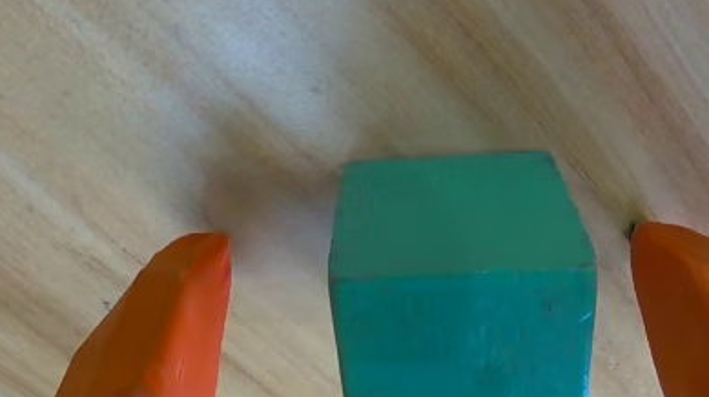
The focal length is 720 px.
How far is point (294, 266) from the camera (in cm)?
15.3
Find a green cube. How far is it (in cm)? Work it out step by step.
Location: (463, 272)
Opposite edges: (332, 302), (596, 289)
Size in pixels = √((596 − 332)² + (302 − 289)²) = 264 px
Actual size ≈ 3.8 cm
Distance from the camera = focal length × actual size / size in pixels = 720 × 3.8 / 264 = 10.4 cm
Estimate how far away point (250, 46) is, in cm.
12.9
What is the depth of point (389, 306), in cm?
10.4
